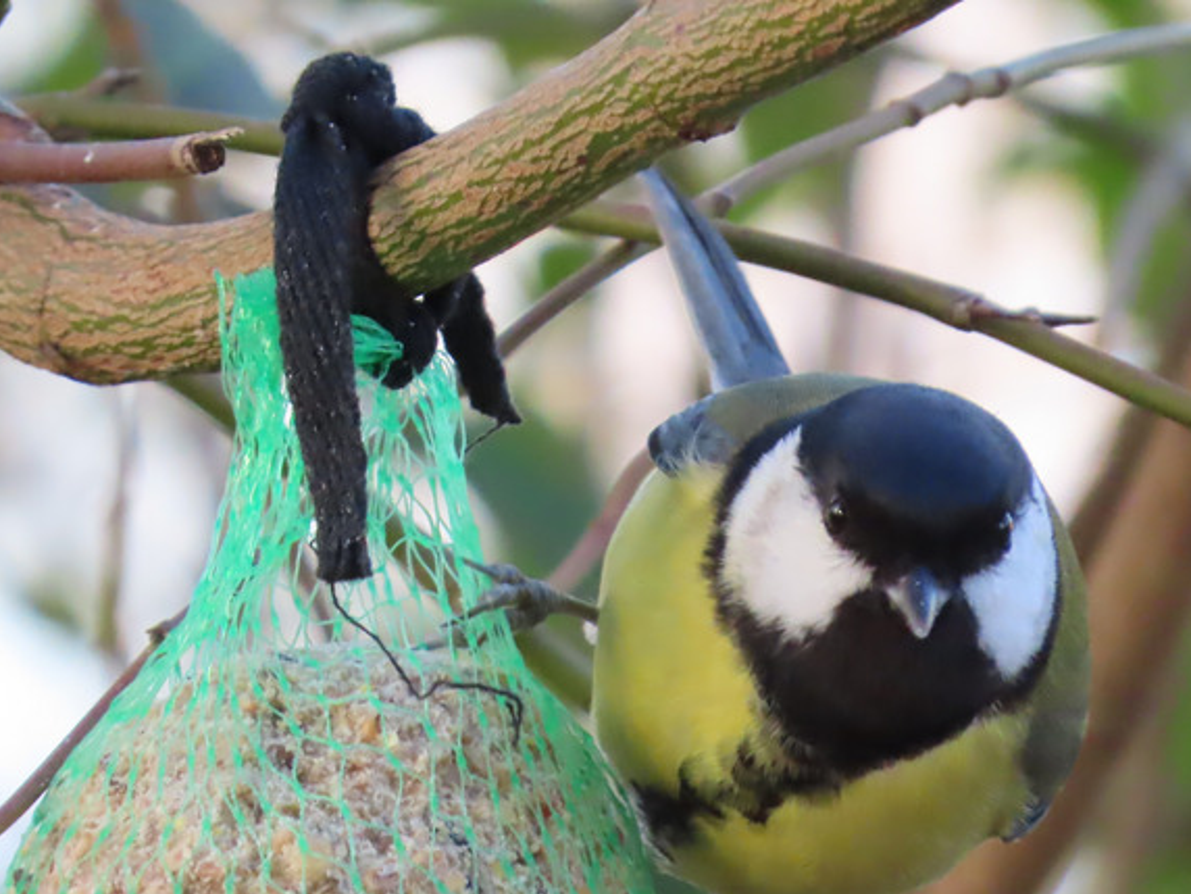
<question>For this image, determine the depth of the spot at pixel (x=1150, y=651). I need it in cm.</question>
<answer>~44.6 cm</answer>
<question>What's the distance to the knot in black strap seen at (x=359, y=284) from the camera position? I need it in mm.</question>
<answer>~306 mm</answer>
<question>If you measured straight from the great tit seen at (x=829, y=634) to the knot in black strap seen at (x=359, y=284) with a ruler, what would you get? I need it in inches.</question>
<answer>~3.2 in</answer>
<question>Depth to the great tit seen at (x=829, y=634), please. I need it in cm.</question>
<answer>~36.0 cm</answer>
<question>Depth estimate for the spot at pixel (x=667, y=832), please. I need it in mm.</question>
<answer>~375 mm</answer>
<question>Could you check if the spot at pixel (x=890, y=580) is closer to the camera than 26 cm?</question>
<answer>nope</answer>
